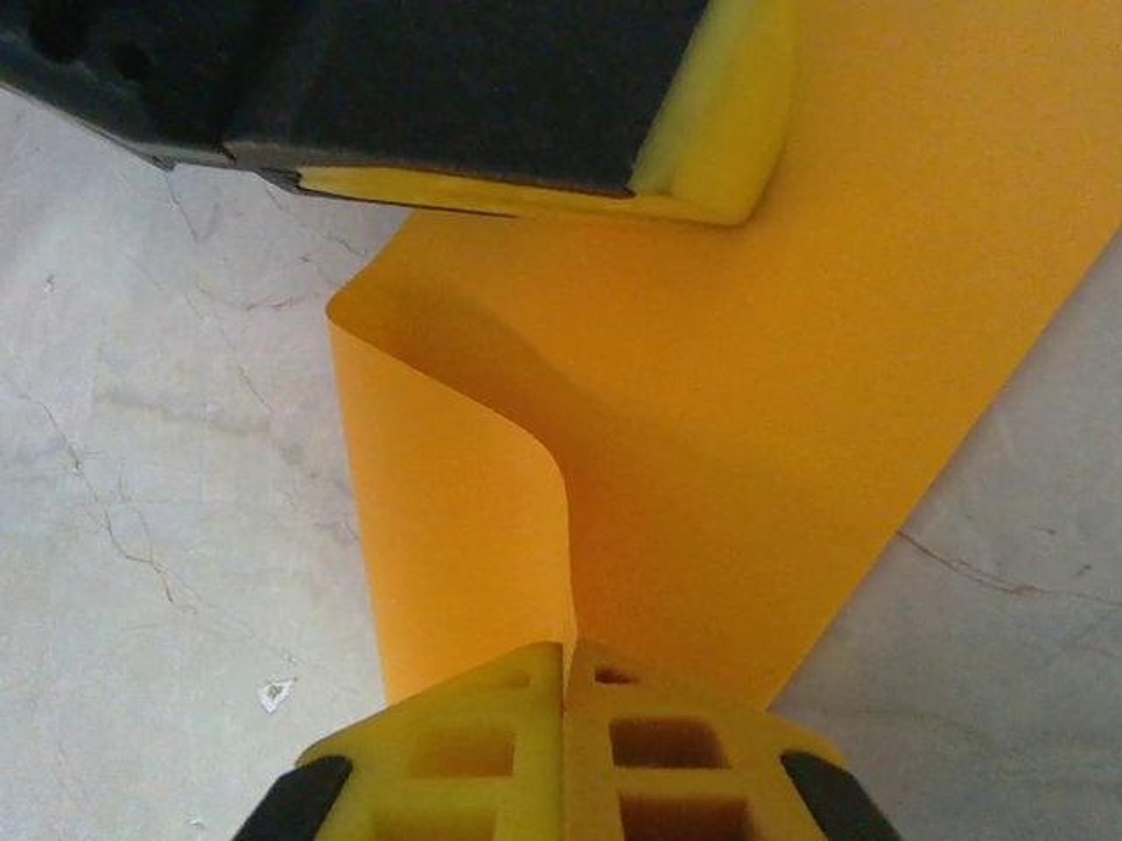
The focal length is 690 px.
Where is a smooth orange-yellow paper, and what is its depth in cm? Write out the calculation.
Location: (695, 421)
Edges: (335, 352), (1024, 352)
Apparent size = 1024 - 335 = 689 px
Actual size ≈ 10.9 cm
Depth = focal length · actual size / apparent size = 690 · 10.9 / 689 = 10.9 cm
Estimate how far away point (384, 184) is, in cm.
8.1
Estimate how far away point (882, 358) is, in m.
0.090
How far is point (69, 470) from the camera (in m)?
0.178
